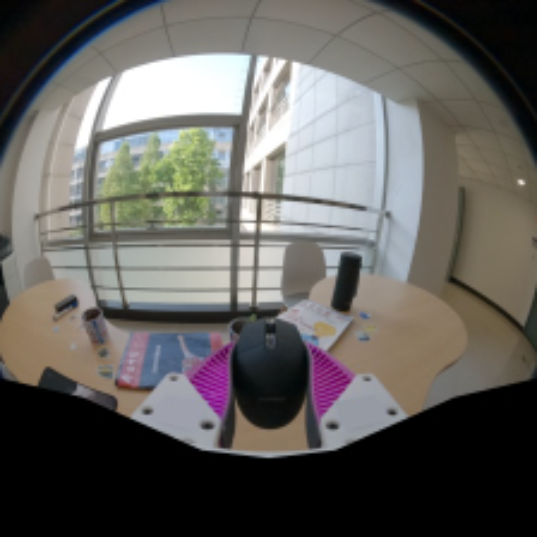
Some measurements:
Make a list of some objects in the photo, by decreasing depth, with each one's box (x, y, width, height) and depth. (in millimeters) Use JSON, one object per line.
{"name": "white chair", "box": [280, 242, 46, 65], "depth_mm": 1495}
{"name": "black cylindrical speaker", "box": [331, 252, 31, 60], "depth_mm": 692}
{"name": "white magazine", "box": [278, 300, 77, 50], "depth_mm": 635}
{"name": "small potted plant", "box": [228, 314, 29, 29], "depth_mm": 493}
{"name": "blue and red magazine", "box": [115, 331, 108, 57], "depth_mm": 420}

